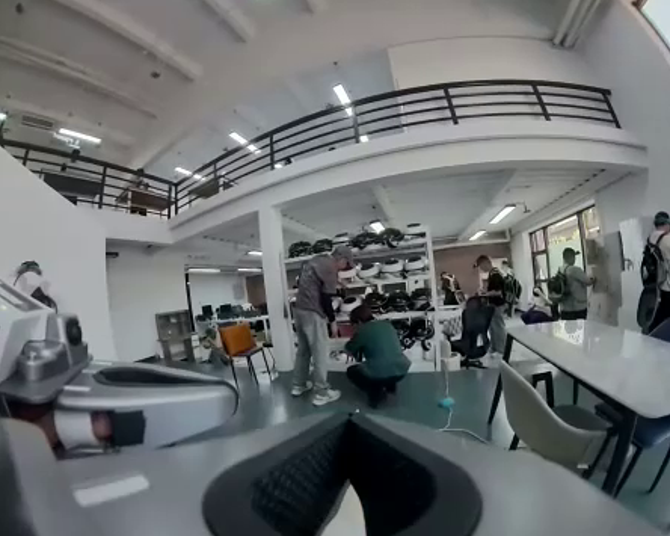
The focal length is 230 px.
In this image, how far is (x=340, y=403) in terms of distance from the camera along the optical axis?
6.244 ft

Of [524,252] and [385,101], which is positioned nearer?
[385,101]

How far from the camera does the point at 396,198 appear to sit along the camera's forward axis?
146.78 inches

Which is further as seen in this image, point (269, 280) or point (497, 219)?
point (497, 219)

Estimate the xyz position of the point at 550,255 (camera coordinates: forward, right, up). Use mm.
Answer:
(4004, 4905, 455)

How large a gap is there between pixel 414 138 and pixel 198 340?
5.87m

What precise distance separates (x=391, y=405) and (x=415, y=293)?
4.458 feet

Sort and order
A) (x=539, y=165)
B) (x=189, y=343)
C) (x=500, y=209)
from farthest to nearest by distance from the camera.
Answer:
(x=189, y=343), (x=500, y=209), (x=539, y=165)

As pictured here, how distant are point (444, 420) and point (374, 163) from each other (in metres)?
2.67

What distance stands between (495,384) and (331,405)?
1.66 meters

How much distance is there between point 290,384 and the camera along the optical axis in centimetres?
249.2

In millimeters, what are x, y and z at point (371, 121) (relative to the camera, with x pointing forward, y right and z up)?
(2814, 460, 1966)

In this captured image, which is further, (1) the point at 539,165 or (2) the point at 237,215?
(2) the point at 237,215

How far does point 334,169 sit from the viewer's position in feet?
8.92

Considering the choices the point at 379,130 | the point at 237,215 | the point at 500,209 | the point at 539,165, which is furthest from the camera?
the point at 500,209

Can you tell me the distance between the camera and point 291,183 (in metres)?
2.94

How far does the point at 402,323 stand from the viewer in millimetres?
2730

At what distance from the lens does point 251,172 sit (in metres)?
3.50

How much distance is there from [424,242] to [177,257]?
18.882 feet

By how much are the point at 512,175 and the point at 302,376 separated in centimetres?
369.8

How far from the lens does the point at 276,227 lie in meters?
3.14

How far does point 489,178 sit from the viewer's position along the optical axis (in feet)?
9.78

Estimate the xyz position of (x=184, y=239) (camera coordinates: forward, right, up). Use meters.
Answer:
(3.854, -2.754, 0.587)
